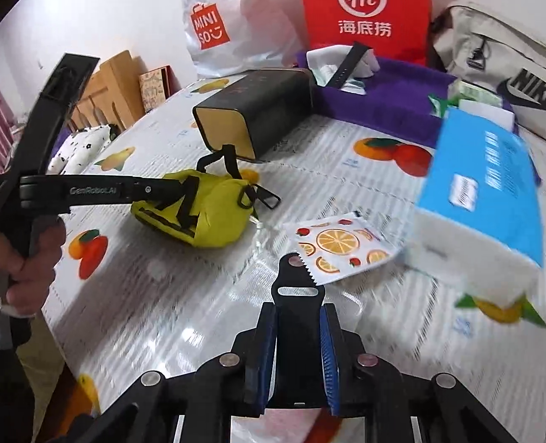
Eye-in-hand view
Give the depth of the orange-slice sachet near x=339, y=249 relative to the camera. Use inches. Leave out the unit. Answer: 6.2
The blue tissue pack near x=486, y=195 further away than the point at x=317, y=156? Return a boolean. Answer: false
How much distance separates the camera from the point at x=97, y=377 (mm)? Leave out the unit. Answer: 138
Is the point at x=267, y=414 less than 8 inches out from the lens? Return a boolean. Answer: true
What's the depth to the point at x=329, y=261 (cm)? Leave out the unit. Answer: 14.8
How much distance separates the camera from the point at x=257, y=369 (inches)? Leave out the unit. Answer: 2.8
